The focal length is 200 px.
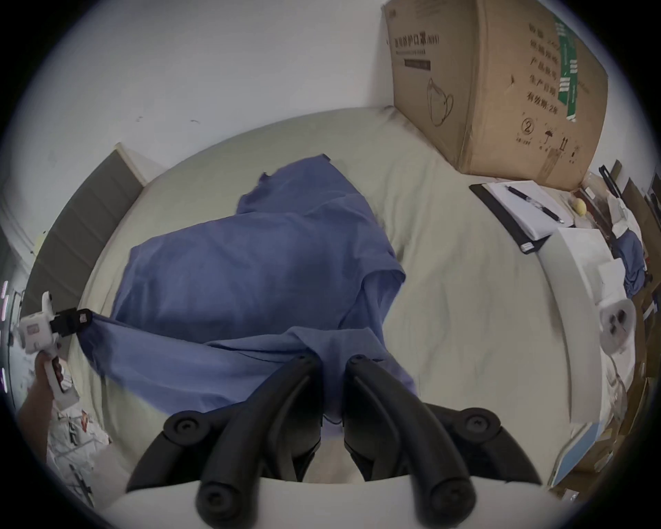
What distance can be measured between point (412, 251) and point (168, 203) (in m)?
0.700

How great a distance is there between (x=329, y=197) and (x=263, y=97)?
74.9 centimetres

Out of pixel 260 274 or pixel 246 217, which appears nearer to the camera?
pixel 260 274

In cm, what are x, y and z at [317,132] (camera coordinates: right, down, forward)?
(-3.7, -40.0, 50.6)

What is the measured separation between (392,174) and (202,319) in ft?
1.282

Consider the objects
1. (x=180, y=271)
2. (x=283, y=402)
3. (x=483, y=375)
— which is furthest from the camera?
(x=180, y=271)

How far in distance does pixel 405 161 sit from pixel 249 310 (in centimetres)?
39.0

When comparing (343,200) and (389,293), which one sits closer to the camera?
(389,293)

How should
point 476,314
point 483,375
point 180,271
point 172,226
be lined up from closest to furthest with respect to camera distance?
point 483,375, point 476,314, point 180,271, point 172,226

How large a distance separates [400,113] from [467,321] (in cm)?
73.0

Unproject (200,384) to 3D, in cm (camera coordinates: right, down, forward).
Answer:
(-14.1, 13.1, 15.7)

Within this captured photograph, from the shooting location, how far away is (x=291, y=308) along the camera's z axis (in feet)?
0.702

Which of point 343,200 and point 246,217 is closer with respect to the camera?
point 343,200

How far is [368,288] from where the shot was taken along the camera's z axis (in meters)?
0.197

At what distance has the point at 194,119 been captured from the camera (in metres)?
0.624

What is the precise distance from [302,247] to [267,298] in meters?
0.081

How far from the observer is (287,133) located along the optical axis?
0.556 metres

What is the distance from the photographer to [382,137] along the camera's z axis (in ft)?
1.402

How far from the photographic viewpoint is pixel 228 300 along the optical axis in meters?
0.231

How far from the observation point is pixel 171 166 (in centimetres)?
80.2

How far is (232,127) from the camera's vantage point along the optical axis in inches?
27.76

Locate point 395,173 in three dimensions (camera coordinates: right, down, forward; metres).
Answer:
(0.123, -0.171, 0.329)

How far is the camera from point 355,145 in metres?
0.417
